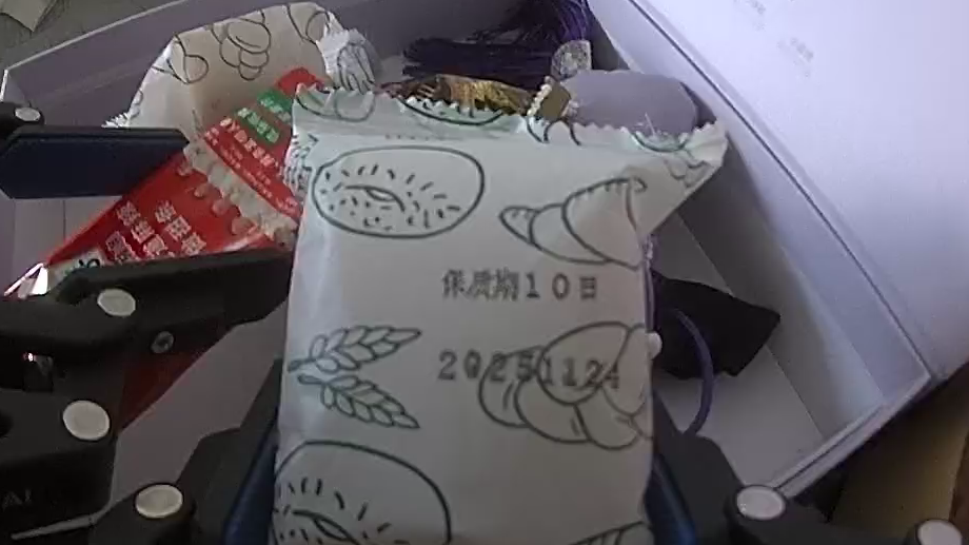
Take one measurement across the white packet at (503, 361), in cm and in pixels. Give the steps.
Actual span ≈ 5.2 cm
Edges: (286, 340), (649, 376)
Span in pixels = √((649 - 286)² + (376 - 340)²) = 365 px
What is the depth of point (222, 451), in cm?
8.6
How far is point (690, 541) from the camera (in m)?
0.07
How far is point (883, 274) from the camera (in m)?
0.14
